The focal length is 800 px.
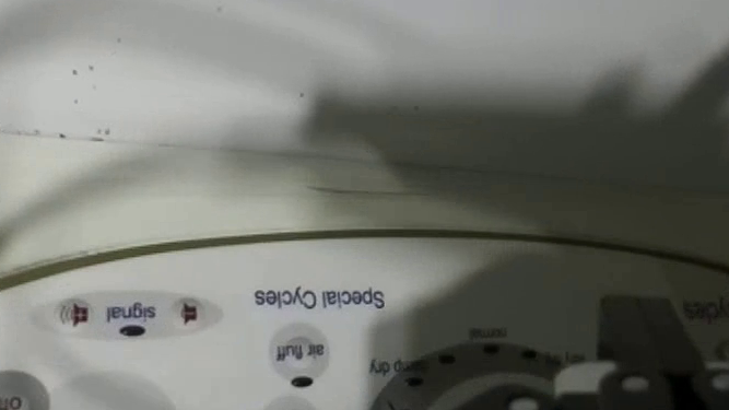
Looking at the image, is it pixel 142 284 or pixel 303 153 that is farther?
pixel 303 153

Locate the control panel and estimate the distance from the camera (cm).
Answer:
(216,272), 25.1 cm

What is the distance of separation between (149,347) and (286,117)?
83mm

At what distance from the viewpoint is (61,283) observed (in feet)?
0.776

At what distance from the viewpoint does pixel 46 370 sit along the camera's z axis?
0.742ft

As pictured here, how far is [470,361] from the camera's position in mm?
266

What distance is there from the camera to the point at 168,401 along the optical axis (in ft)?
0.761

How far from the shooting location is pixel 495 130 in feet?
0.948

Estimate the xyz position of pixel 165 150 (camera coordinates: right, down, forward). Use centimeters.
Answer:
(-6.1, -1.7, 26.5)

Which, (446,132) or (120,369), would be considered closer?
(120,369)

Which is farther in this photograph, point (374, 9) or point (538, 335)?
point (538, 335)

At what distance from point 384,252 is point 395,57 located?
6.4 cm

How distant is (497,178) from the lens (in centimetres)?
30.3

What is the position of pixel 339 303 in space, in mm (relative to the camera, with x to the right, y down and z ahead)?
(-8, 32, 259)

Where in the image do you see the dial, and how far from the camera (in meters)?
(412,407), 0.254 meters

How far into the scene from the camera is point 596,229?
12.04 inches

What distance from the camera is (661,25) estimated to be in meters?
0.271

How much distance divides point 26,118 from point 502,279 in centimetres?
15.6

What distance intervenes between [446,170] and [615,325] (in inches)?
6.22
